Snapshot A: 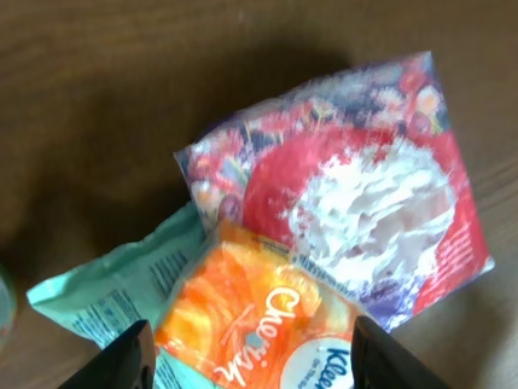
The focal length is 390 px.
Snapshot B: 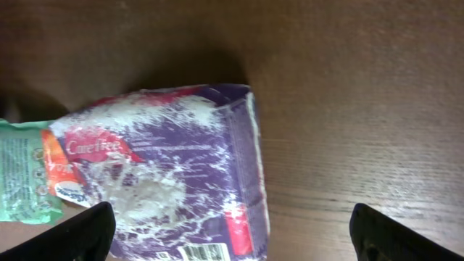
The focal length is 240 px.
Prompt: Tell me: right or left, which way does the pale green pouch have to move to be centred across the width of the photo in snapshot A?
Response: Right.

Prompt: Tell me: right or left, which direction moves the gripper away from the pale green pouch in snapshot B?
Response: Right.

